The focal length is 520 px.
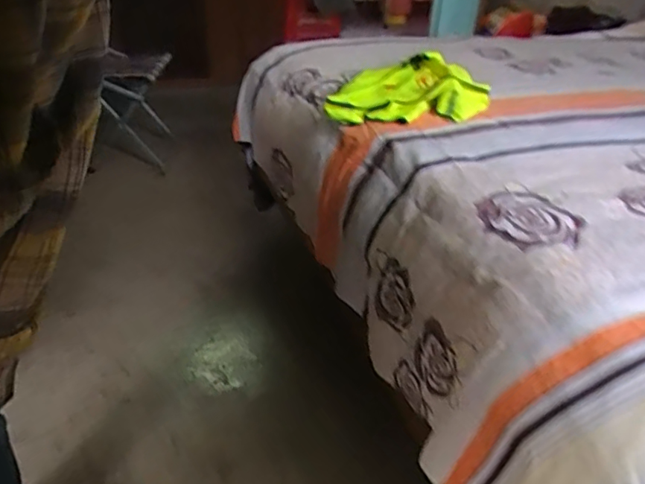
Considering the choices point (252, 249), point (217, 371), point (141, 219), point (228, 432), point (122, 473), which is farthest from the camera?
point (141, 219)

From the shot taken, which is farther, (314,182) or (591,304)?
(314,182)

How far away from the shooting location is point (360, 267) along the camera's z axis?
38.82 inches

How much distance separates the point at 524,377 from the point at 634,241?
27.0 cm

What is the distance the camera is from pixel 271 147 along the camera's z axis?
145.0cm

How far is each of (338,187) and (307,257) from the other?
2.399ft

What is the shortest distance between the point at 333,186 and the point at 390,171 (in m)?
0.20

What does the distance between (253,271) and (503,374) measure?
1324mm

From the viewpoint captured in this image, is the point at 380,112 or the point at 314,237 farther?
the point at 314,237

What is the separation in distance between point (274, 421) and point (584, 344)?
2.632ft

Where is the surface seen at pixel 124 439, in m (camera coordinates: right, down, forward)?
(-0.432, 0.432, 1.133)

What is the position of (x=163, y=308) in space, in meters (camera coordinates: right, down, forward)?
(-0.484, 0.203, 1.581)

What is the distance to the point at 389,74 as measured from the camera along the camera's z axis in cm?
122.9

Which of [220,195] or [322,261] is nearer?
[322,261]

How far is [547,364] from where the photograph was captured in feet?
1.87

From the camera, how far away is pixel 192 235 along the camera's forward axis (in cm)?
206.6

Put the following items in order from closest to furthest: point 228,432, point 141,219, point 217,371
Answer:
point 228,432, point 217,371, point 141,219

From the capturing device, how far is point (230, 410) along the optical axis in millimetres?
1218

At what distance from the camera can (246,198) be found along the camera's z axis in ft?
7.07

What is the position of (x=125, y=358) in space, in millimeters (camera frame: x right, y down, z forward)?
(-514, 304, 1353)

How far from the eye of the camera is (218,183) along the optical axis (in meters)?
2.28

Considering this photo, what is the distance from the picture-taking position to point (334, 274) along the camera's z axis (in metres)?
1.11

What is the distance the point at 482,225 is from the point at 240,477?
72.0 centimetres
